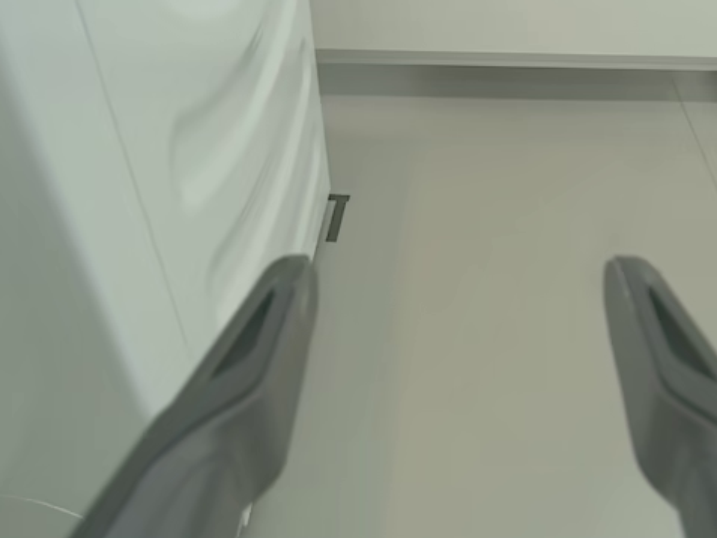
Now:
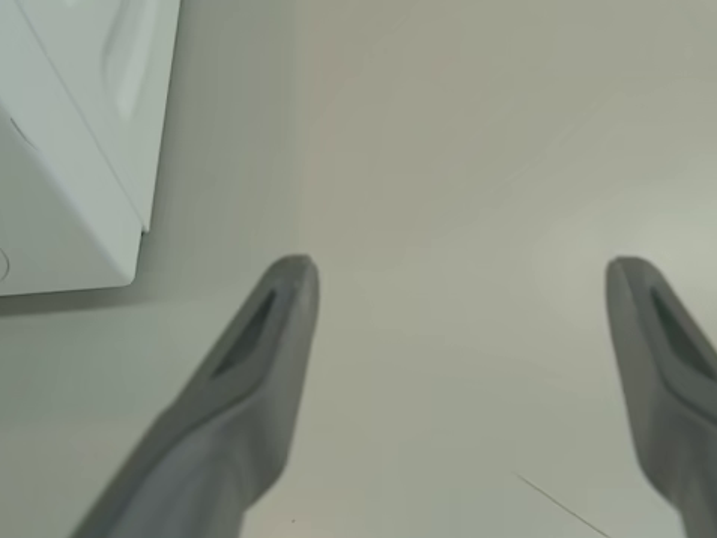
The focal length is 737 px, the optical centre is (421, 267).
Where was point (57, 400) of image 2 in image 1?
out of view
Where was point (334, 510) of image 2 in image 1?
out of view
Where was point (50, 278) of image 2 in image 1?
out of view
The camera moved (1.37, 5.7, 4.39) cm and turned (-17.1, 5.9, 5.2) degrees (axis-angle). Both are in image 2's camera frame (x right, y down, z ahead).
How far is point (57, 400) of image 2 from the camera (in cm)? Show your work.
Same point in image 1: out of view, so can't triangulate
Estimated depth ≈ 43.7 cm
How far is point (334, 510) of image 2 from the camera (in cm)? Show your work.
Same point in image 1: out of view, so can't triangulate
Estimated depth ≈ 40.4 cm
